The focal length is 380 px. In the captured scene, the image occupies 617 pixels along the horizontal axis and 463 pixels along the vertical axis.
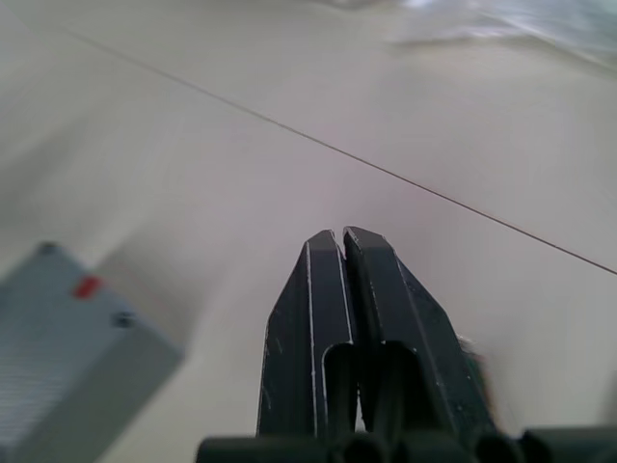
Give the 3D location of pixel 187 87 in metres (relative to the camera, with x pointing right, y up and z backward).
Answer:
(-0.096, 0.112, -0.299)

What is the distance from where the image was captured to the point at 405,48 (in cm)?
28.4

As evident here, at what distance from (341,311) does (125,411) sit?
15.2 centimetres

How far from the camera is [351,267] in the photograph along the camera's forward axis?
0.08 meters

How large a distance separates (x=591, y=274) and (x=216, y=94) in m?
0.26

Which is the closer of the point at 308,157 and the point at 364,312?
the point at 364,312

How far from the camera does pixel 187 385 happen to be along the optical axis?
17.1cm

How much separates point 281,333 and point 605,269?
17.6 centimetres

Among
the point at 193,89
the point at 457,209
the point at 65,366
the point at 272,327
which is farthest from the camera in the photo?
the point at 193,89

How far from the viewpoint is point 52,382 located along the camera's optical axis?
0.458ft

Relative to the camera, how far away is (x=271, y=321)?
0.218 feet

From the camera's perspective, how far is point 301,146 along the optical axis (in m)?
0.24

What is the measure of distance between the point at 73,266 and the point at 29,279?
17 millimetres

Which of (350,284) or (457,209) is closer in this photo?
(350,284)

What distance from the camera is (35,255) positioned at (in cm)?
16.6

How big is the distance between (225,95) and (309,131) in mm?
82

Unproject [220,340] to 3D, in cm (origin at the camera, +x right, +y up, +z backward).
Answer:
(-4.2, -5.4, -18.1)

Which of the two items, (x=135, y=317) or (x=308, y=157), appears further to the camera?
(x=308, y=157)

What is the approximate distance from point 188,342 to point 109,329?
4.1 centimetres

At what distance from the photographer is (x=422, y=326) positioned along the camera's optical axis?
63 mm

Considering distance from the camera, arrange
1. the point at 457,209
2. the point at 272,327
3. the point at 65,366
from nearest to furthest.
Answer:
1. the point at 272,327
2. the point at 65,366
3. the point at 457,209

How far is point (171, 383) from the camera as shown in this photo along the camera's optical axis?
0.567 ft

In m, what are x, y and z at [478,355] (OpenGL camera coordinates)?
(0.071, -0.053, -0.156)
